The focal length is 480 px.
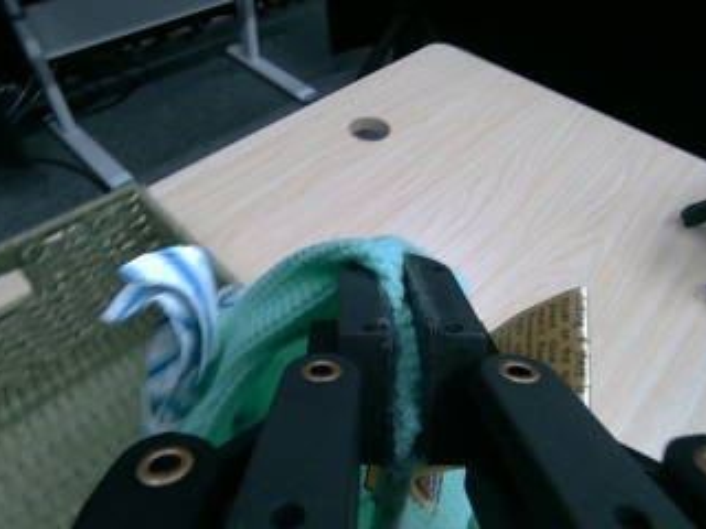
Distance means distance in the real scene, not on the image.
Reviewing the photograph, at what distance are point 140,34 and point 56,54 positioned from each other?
0.595 m

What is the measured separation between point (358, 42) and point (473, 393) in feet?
5.939

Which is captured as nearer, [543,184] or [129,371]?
[129,371]

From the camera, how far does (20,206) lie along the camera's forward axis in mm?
1362

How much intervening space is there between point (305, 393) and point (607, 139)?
0.630 meters

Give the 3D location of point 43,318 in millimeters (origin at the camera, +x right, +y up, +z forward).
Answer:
(-214, -37, 325)

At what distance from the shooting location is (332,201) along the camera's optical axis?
1.589ft

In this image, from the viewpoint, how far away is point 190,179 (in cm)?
49.5

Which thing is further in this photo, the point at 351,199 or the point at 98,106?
the point at 98,106

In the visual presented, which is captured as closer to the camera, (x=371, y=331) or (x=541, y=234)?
(x=371, y=331)

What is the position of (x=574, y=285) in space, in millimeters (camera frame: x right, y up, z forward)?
(200, -19, 433)

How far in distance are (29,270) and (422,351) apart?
303 millimetres

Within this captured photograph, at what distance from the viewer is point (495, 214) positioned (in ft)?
1.595

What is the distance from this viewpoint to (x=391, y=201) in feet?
1.606

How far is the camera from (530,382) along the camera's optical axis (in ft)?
0.232

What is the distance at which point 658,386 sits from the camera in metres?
0.374

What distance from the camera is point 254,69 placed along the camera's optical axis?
186.4cm

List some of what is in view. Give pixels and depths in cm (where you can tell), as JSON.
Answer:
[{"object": "blue-and-white striped cloth", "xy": [170, 316]}, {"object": "green knit", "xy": [283, 320], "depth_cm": 12.0}, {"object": "gold tag", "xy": [548, 336]}, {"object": "basket wall", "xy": [3, 364], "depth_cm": 32.4}]
